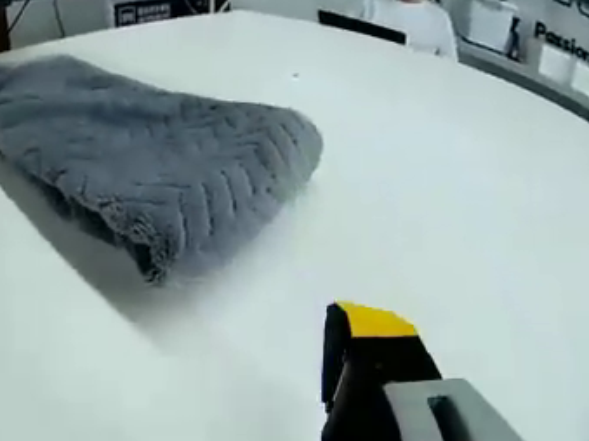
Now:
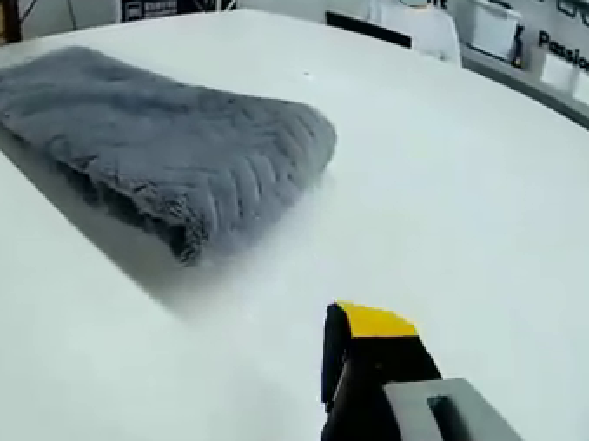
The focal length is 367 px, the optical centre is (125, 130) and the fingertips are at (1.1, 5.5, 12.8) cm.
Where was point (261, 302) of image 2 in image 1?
[237, 322]
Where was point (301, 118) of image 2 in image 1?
[285, 126]
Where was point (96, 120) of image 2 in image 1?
[74, 132]
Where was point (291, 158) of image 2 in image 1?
[271, 169]
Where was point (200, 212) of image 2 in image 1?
[166, 231]
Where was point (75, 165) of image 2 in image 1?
[47, 179]
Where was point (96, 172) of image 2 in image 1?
[66, 187]
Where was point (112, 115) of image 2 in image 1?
[90, 126]
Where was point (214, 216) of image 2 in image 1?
[182, 235]
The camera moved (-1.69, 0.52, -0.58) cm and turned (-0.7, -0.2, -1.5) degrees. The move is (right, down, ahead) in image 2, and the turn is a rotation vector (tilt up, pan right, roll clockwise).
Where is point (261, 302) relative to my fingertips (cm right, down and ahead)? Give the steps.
Match in image 1: (237, 322)
Lens distortion: too large to triangulate
Depth by eye ≈ 16.7 cm
Right of the camera ≈ 7.1 cm
Down from the camera ≈ 9.0 cm
From the fingertips = (right, down, depth) − fingertips = (7.1, 9.0, 16.7) − (1.1, 5.5, 12.8) = (6.0, 3.5, 3.9) cm
Between the fingers? no
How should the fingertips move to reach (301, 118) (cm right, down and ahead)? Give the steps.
Match in image 1: (285, 126)
Lens distortion: too large to triangulate
Depth by eye ≈ 25.0 cm
Right of the camera ≈ 13.1 cm
Down from the camera ≈ -0.9 cm
From the fingertips = (right, down, depth) − fingertips = (13.1, -0.9, 25.0) − (1.1, 5.5, 12.8) = (12.0, -6.4, 12.2) cm
Between the fingers? no
